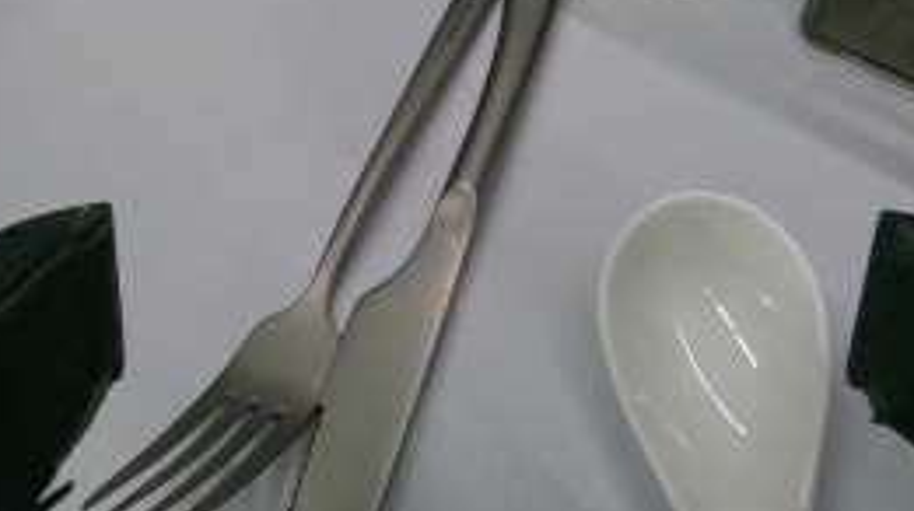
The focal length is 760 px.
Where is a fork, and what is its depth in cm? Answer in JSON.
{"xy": [253, 407], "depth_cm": 15.8}
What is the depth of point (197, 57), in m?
0.24
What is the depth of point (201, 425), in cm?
15.8
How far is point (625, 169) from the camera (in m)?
0.19
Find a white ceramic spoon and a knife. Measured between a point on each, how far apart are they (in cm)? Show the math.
White ceramic spoon: pixel (712, 299), depth ≈ 14.7 cm
Knife: pixel (376, 372), depth ≈ 16.0 cm
Difference across the image ≈ 6.8 cm
Depth difference = 16.0 - 14.7 = 1.3 cm
Distance = √(difference across the image² + depth difference²) = √(6.8² + 1.3²) = 6.9 cm
